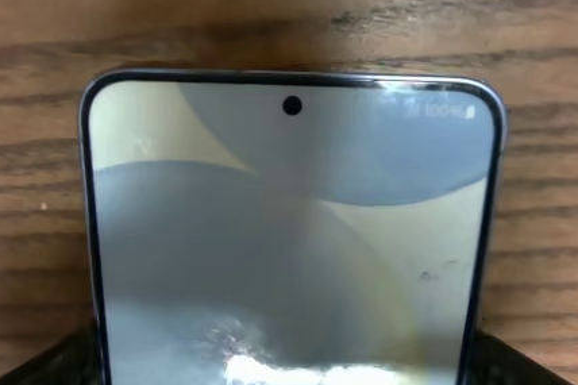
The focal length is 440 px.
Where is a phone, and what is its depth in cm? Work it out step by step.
Pixel: (292, 187)
Edge pixels: (91, 253), (485, 253)
Span in the image = 485 − 91 = 394 px
True span ≈ 7.7 cm
Depth = focal length × true span ÷ span in the image = 440 × 7.7 ÷ 394 = 8.6 cm
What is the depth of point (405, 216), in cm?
8.2
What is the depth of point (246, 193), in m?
0.080
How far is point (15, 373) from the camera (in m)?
0.070
